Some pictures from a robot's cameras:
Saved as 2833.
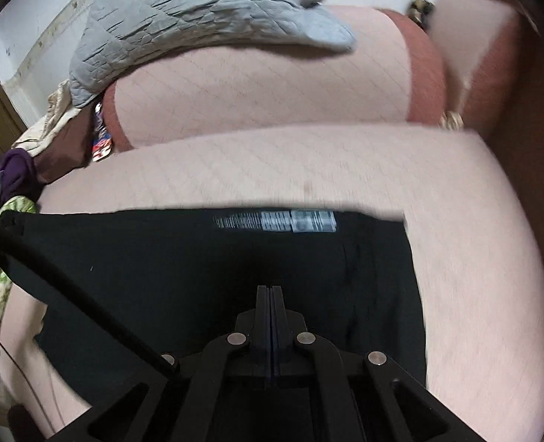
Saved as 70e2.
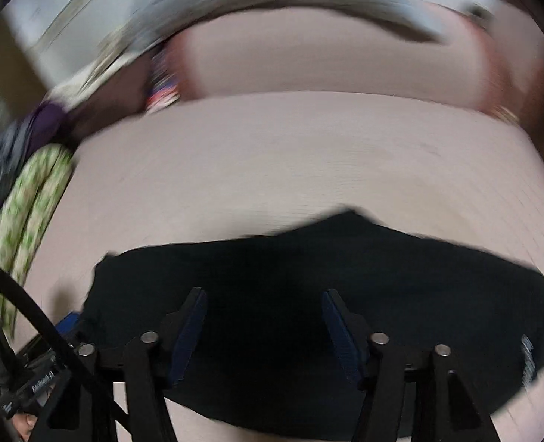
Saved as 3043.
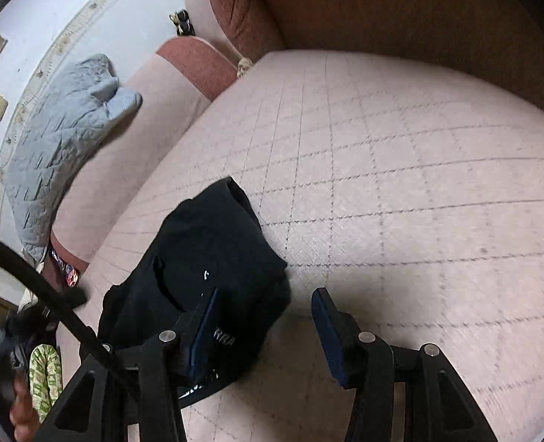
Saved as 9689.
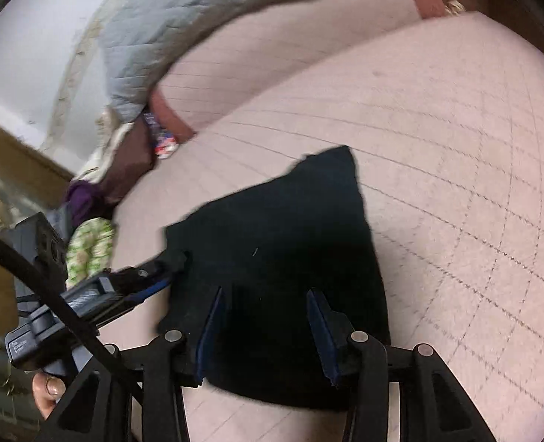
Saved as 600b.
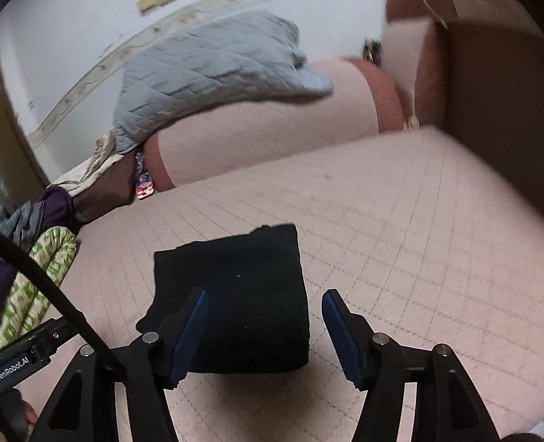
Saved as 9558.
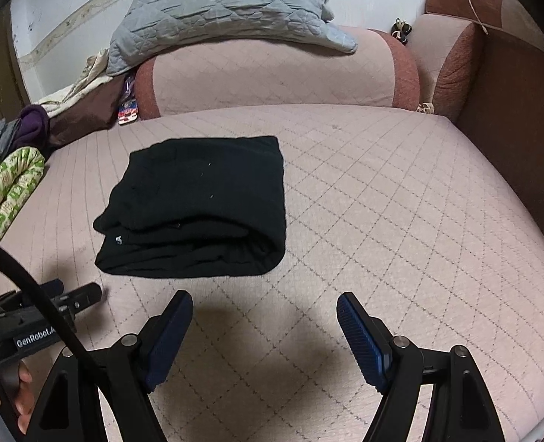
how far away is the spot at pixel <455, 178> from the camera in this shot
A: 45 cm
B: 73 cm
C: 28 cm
C
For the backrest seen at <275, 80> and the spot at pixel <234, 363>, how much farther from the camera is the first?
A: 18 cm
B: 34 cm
B
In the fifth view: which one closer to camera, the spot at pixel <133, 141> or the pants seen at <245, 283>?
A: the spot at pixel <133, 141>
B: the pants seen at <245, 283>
B
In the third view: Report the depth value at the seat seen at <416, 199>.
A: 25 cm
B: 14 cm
B
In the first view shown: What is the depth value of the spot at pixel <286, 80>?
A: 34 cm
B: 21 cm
A
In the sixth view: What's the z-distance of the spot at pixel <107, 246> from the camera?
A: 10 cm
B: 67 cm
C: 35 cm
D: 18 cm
D
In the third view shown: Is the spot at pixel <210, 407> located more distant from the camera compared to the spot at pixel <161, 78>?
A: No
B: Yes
A
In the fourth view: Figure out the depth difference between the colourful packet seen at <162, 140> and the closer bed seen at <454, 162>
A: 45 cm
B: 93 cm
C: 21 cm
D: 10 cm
A
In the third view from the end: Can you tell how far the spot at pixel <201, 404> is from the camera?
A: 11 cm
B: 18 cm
B
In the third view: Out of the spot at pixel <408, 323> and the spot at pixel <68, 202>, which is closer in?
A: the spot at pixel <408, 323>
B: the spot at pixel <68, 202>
A
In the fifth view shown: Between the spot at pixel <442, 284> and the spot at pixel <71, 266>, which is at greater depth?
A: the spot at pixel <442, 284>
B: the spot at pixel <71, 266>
B
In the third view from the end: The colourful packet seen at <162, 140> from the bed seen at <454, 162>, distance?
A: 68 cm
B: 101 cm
A
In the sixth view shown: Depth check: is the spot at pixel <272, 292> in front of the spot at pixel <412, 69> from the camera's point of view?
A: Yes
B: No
A
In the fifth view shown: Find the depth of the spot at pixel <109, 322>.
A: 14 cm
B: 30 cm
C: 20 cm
B
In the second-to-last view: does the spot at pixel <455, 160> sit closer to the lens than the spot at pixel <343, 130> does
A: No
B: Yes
B
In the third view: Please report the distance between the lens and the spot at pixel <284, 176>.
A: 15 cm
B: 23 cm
B
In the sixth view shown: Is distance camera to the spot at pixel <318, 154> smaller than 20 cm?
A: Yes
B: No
B
